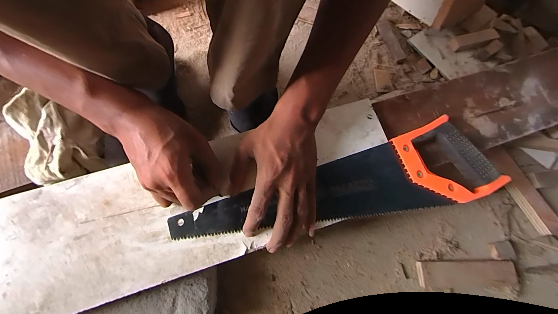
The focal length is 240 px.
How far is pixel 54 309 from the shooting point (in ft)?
0.86

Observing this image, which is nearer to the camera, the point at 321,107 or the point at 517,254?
the point at 321,107

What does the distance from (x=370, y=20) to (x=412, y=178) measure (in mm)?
203

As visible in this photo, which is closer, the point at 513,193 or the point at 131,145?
the point at 131,145

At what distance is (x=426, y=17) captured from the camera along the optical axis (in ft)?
1.64

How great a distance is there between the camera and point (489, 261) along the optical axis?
384 millimetres

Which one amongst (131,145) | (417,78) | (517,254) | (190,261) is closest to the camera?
(131,145)

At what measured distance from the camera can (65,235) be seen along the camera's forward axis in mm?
280

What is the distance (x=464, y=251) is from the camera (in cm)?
39.3

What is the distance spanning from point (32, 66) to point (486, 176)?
52.3 centimetres

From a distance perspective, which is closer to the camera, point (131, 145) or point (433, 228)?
point (131, 145)

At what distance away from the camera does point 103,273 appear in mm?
272

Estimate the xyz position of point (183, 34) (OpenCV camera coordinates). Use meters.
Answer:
(-0.198, -0.254, 0.509)

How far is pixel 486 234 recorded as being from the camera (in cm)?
40.6

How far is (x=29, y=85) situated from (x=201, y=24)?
370mm

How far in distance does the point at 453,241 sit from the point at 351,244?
169 millimetres

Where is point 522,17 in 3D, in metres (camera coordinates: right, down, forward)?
(0.520, -0.296, 0.521)

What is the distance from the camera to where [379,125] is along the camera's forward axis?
1.136 feet

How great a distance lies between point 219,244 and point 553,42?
0.75m

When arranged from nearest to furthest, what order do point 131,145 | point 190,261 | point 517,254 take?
point 131,145
point 190,261
point 517,254

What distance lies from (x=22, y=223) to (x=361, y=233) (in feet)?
1.47

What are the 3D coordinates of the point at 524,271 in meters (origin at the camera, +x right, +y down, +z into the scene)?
(0.392, 0.183, 0.391)

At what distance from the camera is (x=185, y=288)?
30.9cm
